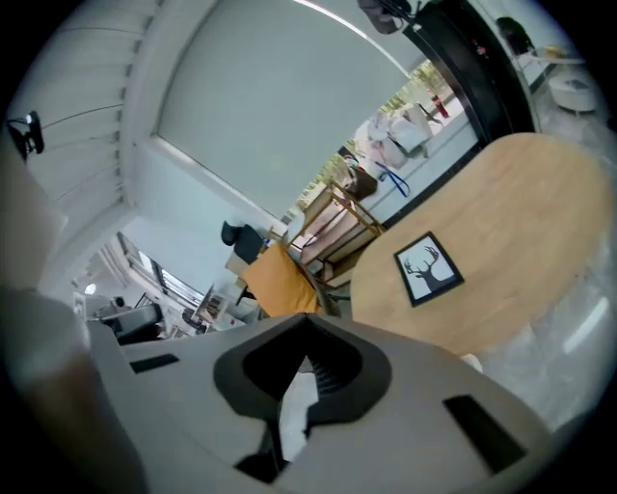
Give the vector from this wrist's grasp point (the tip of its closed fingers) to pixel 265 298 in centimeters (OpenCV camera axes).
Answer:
(-23.6, 24.9, 65.7)

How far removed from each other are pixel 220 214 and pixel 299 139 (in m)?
1.00

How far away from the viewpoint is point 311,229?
4.340 ft

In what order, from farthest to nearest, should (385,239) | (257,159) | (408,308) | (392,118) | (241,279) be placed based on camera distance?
(241,279) → (257,159) → (392,118) → (385,239) → (408,308)

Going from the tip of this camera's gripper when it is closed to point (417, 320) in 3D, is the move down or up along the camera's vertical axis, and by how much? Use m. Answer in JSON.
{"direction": "down", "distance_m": 0.152}

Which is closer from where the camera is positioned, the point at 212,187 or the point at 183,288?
the point at 212,187

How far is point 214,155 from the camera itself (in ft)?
3.75

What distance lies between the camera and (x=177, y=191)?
1162mm

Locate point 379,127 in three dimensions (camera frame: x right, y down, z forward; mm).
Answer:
(469, -781, 773)

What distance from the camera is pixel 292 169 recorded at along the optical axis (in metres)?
1.19

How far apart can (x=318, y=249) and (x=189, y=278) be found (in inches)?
102.93

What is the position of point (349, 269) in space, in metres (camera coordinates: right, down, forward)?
(0.317, 0.203, 1.126)

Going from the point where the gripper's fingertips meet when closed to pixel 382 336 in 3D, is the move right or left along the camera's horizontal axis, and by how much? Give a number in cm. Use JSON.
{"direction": "right", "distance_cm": 4.8}

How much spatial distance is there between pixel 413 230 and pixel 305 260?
0.83 metres

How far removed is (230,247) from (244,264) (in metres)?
0.25

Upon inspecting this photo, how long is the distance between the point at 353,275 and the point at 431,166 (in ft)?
3.34

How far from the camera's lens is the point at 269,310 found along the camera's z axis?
770 mm

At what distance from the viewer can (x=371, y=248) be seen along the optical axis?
61.8 cm

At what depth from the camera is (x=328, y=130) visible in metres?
0.96

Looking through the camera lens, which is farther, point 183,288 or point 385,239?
point 183,288

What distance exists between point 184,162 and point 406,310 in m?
1.97

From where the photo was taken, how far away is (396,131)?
0.74 m

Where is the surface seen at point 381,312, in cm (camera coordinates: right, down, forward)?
(22.9, 21.8, 41.5)

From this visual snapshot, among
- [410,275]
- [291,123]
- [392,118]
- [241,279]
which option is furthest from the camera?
[241,279]

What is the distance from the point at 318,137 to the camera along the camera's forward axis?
1002mm

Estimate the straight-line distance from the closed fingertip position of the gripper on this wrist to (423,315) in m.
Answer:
0.39

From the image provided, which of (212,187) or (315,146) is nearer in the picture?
(315,146)
